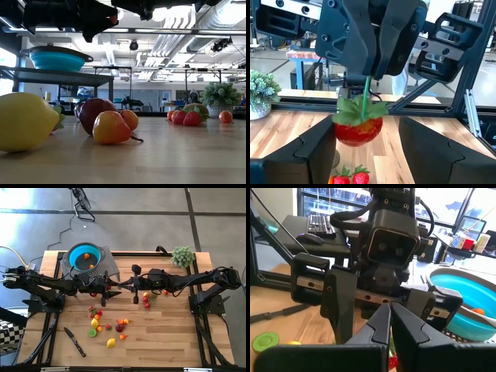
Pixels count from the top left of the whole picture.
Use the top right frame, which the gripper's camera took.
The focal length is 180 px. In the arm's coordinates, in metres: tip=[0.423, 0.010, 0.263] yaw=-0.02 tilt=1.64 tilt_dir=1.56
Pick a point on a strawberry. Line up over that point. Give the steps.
Strawberry: pixel (358, 127)
Spot straight below the gripper: (369, 126)
Gap right in the image ≈ -0.007 m
Gap up in the image ≈ -0.007 m
Image right, in the arm's axes = (cos(yaw), sin(yaw)) = (cos(-0.02), sin(-0.02)) = (1.000, -0.020)
Image up, in the arm's axes = (-sin(yaw), cos(yaw)) = (0.020, 1.000)
Move = gap right × image right + gap up × image up = -0.007 × (1.000, -0.020) + (-0.007) × (0.020, 1.000) = (-0.007, -0.007) m
Goal = tip + move = (0.423, 0.010) + (-0.007, -0.007) = (0.416, 0.003) m
Distance to move = √((-0.007)² + (-0.007)²) = 0.010 m
Lined up to begin with (within 0.02 m)? 0.010 < 0.02, so yes
